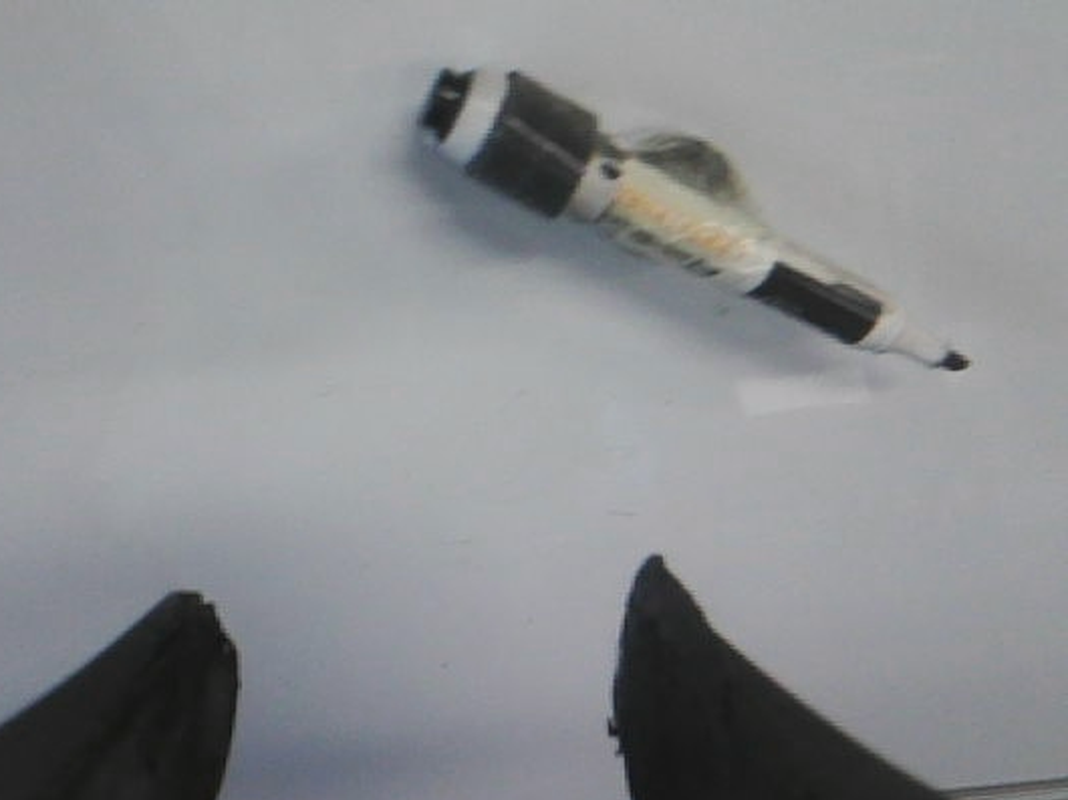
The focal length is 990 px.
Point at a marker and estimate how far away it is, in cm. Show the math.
Pixel: (668, 200)
Edge pixels: (683, 267), (727, 161)
Span in the image = √((727 - 683)² + (267 - 161)²) = 115 px
Physical span ≈ 2.7 cm
Depth = focal length · physical span / span in the image = 990 · 2.7 / 115 = 23.2 cm
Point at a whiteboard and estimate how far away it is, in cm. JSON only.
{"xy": [152, 317], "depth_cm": 25.2}
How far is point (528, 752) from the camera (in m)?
0.362
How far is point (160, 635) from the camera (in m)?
0.103
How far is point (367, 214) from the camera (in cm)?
23.8
